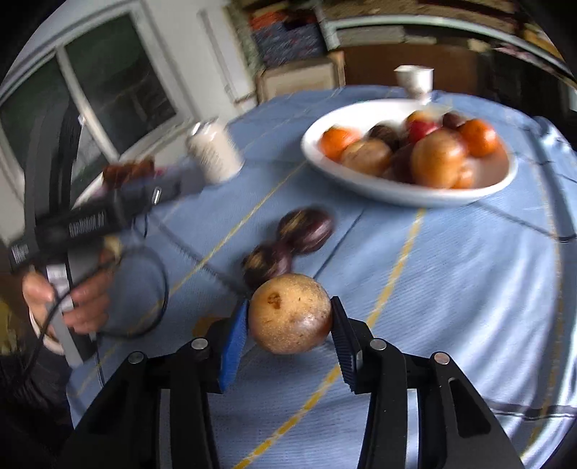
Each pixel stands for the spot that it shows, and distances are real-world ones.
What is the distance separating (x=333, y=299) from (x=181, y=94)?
1556 mm

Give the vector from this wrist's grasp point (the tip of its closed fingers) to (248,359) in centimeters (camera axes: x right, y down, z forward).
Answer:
(-2.9, 3.8, 0.2)

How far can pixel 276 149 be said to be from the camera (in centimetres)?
33.2

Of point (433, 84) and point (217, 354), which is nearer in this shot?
point (217, 354)

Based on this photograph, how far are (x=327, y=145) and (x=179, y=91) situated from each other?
4.661ft

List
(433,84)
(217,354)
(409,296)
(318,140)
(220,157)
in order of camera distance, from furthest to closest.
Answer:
(433,84), (220,157), (318,140), (409,296), (217,354)

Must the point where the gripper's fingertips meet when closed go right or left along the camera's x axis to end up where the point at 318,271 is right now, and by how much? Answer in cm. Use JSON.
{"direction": "right", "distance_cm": 2.0}

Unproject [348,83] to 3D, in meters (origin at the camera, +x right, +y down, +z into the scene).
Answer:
(0.350, -0.967, 1.033)

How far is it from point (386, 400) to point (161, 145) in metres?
1.458

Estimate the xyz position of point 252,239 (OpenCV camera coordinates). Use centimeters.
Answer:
(-3.6, -0.6, 20.9)

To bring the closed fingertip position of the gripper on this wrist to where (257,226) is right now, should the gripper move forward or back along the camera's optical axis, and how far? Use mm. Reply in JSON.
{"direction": "forward", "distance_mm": 89}

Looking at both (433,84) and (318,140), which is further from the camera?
(433,84)

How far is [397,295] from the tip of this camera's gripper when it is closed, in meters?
0.070

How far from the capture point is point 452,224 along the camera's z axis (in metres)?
0.150

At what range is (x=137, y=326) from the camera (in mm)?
175

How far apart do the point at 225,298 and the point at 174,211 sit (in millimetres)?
208

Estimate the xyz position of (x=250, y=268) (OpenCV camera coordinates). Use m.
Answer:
(-0.029, 0.016, 0.160)

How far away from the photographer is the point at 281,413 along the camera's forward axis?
10.2 cm

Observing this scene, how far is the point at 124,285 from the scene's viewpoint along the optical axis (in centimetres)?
22.6

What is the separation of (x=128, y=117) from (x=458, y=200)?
153.4 centimetres

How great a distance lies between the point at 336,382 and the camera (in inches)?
4.27

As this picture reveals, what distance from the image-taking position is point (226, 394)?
11.7 cm

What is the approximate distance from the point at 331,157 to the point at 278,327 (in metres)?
0.187

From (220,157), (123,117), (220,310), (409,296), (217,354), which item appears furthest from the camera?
(123,117)

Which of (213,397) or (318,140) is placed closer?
(213,397)

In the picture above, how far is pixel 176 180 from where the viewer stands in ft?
0.411

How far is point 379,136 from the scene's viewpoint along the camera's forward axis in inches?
7.82
